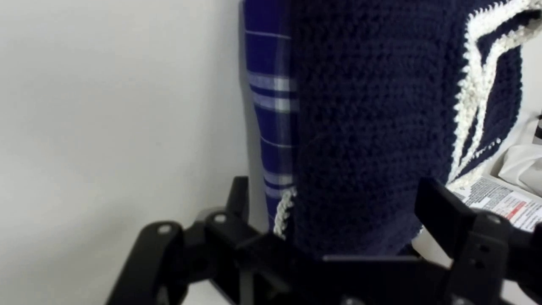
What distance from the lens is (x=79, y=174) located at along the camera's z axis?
177mm

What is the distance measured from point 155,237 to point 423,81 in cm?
17.0

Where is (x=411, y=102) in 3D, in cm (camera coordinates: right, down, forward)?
(8.3, -3.1, 18.6)

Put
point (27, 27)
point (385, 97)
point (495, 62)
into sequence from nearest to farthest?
point (27, 27), point (385, 97), point (495, 62)

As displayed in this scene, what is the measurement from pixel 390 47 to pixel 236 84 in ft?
0.33

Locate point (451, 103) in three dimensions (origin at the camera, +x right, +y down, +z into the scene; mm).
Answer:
(114, -32, 200)

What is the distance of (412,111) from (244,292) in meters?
0.15

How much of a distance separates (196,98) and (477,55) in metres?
0.18

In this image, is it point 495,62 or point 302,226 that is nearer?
point 302,226

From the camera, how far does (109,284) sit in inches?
8.27

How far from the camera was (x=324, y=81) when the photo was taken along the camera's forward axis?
0.17m

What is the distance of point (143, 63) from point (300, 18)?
91 millimetres

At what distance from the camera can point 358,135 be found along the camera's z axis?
178 millimetres

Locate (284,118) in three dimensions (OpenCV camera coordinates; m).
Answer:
(0.007, -0.022, 0.196)

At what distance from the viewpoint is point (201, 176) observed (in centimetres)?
22.2

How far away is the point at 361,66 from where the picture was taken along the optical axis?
16.8cm

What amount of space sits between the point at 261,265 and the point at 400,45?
146 millimetres

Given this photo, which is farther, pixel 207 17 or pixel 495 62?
pixel 495 62

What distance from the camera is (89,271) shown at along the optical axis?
0.20 m

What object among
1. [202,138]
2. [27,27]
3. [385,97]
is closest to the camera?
[27,27]

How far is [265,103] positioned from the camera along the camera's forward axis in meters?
0.20

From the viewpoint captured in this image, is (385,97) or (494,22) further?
(494,22)

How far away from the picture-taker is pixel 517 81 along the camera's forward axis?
296 mm
